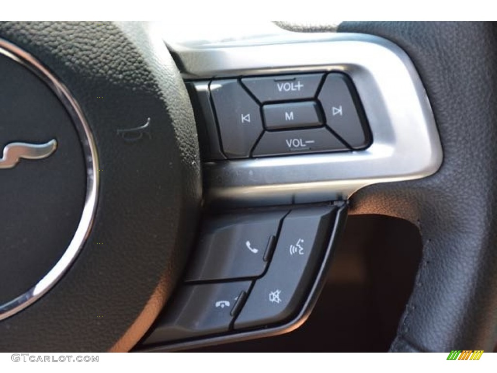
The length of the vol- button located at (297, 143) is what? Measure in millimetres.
Around 36 mm, longest side.

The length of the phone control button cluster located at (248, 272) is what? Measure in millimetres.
Around 92 mm, longest side.

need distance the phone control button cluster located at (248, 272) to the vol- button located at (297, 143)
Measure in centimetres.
Approximately 5.5 cm.

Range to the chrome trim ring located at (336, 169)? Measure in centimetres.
I'd estimate 36.7 cm.

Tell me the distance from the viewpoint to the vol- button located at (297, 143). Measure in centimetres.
It's roughly 36.8 cm from the lens.

